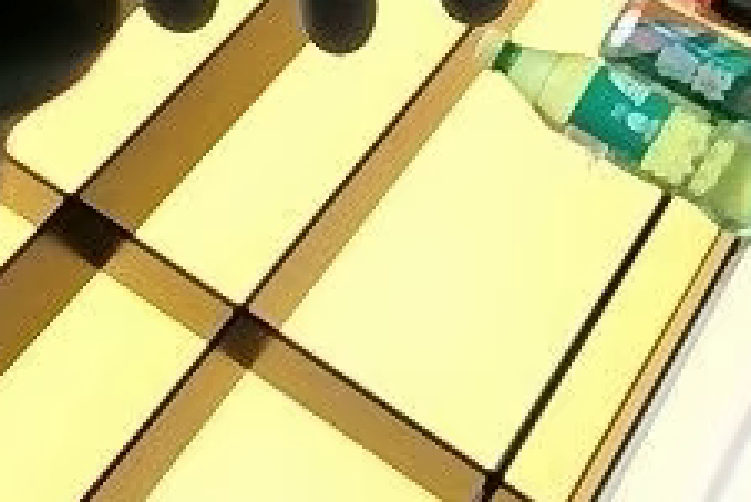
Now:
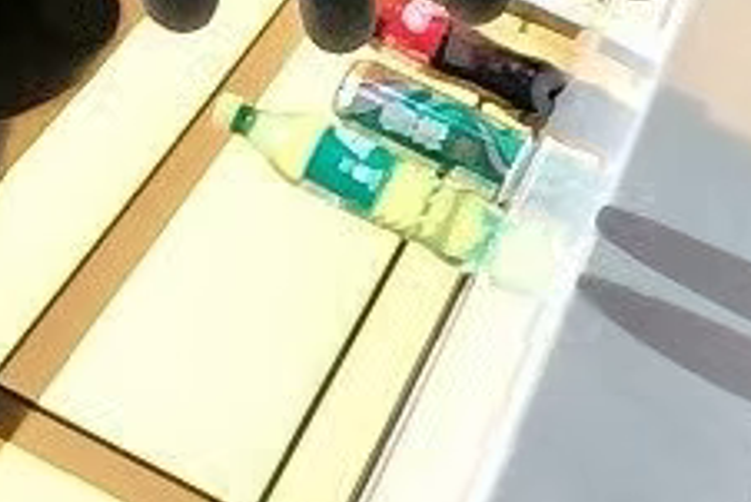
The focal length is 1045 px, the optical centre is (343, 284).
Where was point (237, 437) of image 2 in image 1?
[482, 389]
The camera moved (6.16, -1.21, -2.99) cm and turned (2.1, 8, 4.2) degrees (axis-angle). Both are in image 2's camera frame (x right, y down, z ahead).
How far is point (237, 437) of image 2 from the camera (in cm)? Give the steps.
In image 1: (482, 389)
Lens distortion: small
Without the rotation = (482, 389) rotated by (-2.1, -8, -4.2) degrees = (344, 422)
Shift in x = 344 - 237 = 107 px
Pixels from centre = 344 - 343 = 1 px
Depth = (focal length * move right - pixels from centre * move ahead) / shift = (1045 * 6.16 - 1 * (-2.99)) / 107 = (6437.2 - (-2.99)) / 107 = 6440.19 / 107 = 60.2 cm
